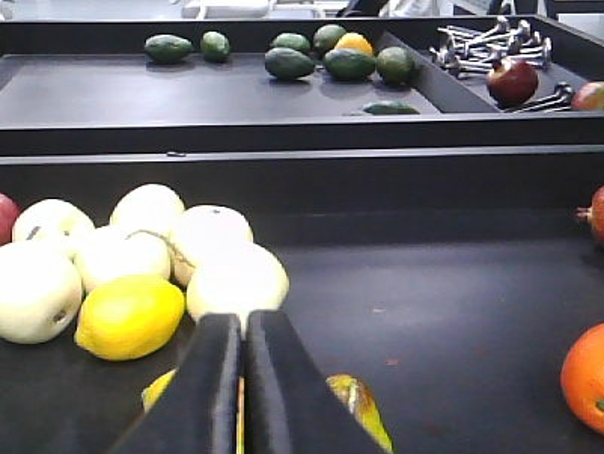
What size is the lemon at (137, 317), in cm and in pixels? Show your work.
Physical span ≈ 8.2 cm
Edges: (79, 317), (181, 317)
Span in the image = 181 - 79 = 102 px
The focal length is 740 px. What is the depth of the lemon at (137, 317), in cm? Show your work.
Distance = focal length · physical span / span in the image = 740 · 8.2 / 102 = 59.5 cm
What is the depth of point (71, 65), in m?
1.49
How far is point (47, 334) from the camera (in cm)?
61.3
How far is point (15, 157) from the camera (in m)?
0.83
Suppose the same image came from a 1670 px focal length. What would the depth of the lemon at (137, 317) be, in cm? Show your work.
Distance = focal length · physical span / span in the image = 1670 · 8.2 / 102 = 134.3 cm
